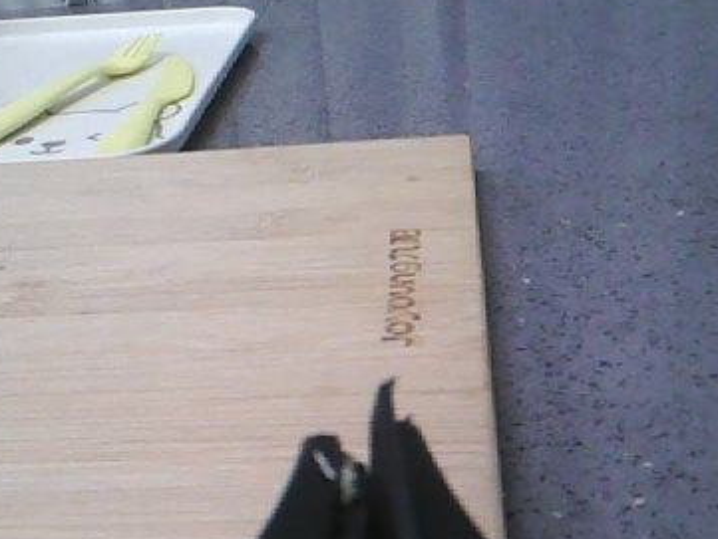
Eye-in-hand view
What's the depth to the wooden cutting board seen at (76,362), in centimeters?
27.0 cm.
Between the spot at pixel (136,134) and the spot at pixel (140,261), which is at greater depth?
The spot at pixel (136,134).
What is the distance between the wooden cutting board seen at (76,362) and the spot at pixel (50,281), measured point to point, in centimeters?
5.4 cm.
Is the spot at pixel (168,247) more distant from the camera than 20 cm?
Yes.
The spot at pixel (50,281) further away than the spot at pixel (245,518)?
Yes.
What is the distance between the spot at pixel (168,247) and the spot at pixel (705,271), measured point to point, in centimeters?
17.6 cm.
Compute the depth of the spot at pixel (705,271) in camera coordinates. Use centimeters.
31.7 cm.
